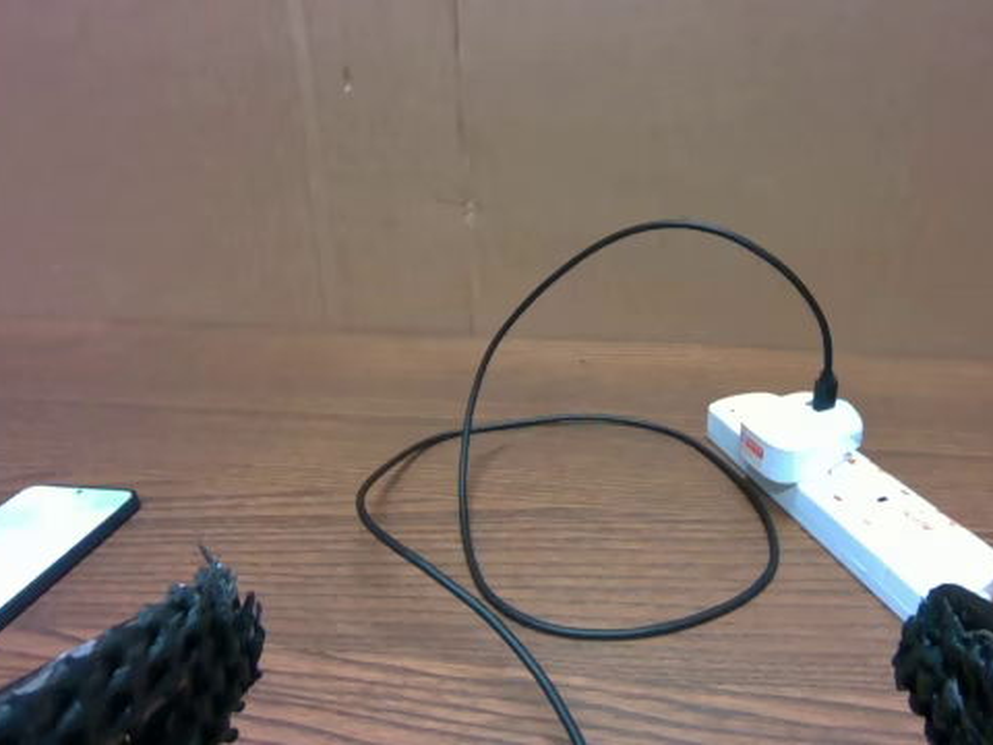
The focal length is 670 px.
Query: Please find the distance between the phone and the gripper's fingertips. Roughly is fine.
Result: 42cm.
